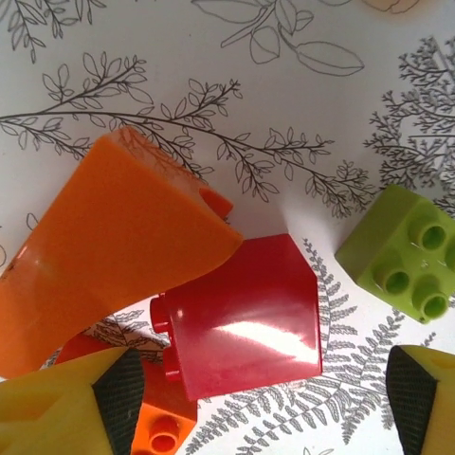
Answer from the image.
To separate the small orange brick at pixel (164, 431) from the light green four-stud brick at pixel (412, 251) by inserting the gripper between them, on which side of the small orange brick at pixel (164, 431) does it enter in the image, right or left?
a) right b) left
a
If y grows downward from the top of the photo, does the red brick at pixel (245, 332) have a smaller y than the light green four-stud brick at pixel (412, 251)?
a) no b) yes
a
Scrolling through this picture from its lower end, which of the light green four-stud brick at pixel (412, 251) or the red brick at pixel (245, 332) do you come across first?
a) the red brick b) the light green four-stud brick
a
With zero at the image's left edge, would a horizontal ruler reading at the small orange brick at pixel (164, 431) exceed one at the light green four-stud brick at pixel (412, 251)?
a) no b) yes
a
